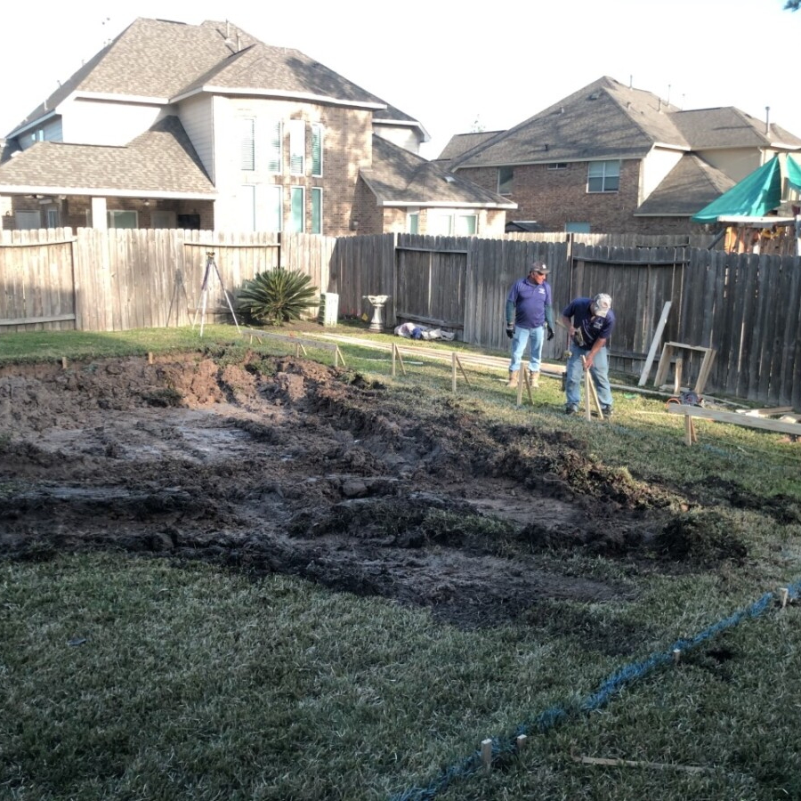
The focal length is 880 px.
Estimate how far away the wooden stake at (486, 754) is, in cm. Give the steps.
Endpoints: (486, 738), (487, 771)
Physical size ≈ 14.0 cm
Size in pixels = √((487 − 486)² + (771 − 738)²) = 33 px
Distance = focal length × physical size / size in pixels = 880 × 14.0 / 33 = 373.3 cm
